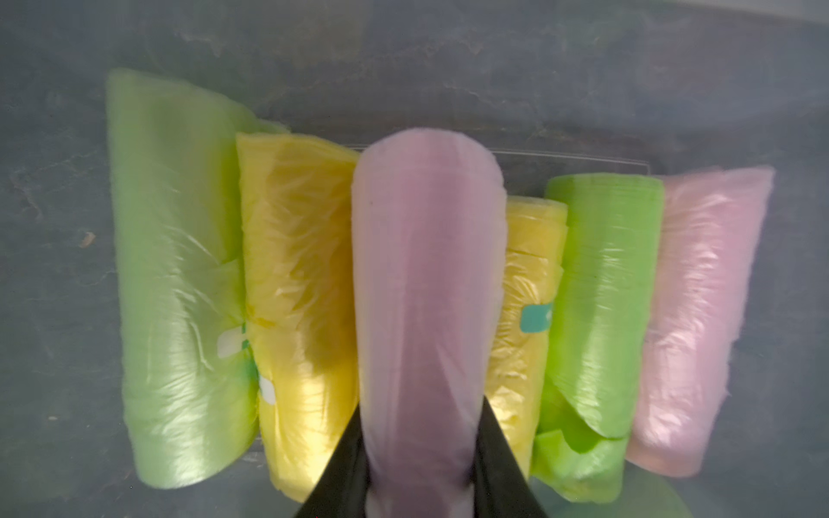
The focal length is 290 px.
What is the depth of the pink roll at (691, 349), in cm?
13.2
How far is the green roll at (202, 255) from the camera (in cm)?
10.1
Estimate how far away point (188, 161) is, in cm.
9.5
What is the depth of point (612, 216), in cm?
11.8
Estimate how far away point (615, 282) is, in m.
0.121
